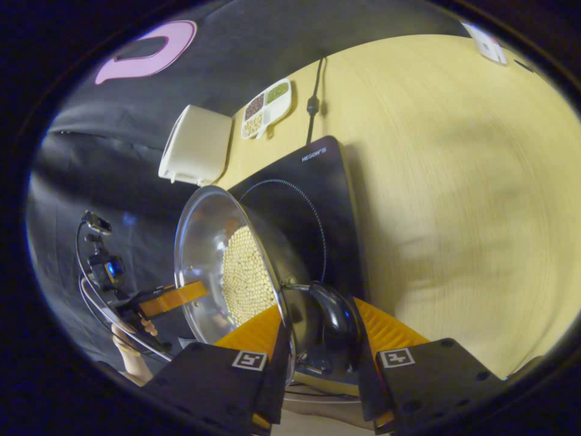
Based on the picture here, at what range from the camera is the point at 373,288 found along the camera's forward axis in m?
0.211

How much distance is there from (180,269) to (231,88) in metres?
0.504

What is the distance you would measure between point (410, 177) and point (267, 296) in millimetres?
233

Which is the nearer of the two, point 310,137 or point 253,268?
point 253,268

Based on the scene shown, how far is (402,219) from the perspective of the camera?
0.195 m

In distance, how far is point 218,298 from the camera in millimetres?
285

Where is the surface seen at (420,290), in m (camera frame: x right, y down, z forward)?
(0.143, 0.093, 0.168)

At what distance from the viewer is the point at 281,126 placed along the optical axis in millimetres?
360

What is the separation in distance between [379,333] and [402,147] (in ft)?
0.751

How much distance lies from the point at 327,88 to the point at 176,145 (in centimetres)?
35.7

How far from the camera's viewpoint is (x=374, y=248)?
0.216 m

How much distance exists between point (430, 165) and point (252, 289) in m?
0.280

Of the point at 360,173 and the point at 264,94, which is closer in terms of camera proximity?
the point at 360,173

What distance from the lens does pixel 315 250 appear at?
0.705ft

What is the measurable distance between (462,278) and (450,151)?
0.540 feet

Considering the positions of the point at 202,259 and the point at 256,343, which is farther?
the point at 202,259

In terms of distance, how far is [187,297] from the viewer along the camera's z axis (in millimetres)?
265

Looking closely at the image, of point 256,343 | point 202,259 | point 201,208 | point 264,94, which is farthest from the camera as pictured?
point 264,94

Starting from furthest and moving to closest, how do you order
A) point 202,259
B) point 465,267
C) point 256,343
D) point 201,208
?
1. point 202,259
2. point 201,208
3. point 465,267
4. point 256,343

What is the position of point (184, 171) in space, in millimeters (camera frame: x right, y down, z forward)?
(-265, -130, 419)

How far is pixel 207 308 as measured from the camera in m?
0.276

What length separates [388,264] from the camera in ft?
0.658

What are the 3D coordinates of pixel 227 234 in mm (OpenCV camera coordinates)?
(-92, 26, 272)
